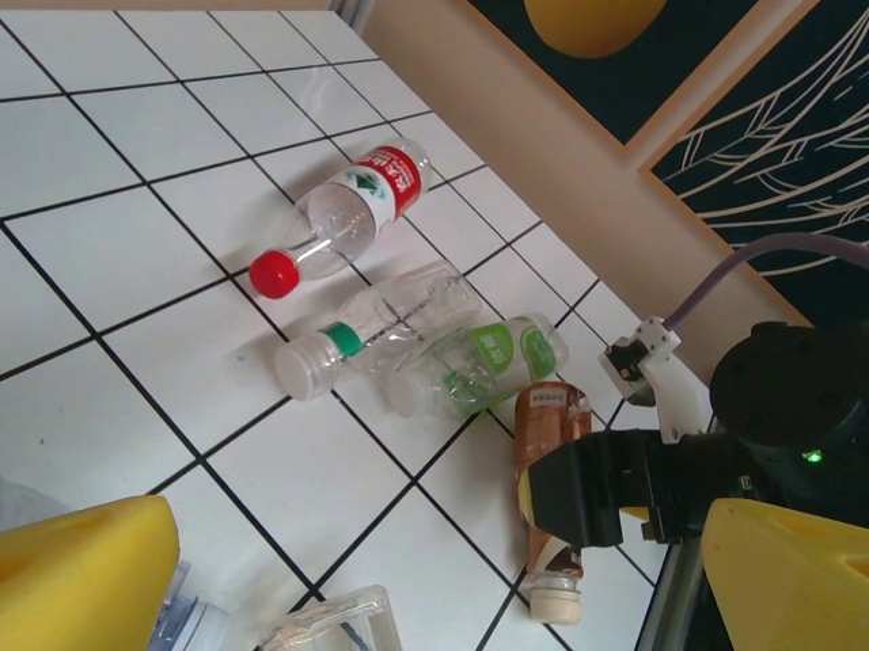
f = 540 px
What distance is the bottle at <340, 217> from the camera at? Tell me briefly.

Looking through the camera, the bottle at <340, 217> is about 421 mm away.

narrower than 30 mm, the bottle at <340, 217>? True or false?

False

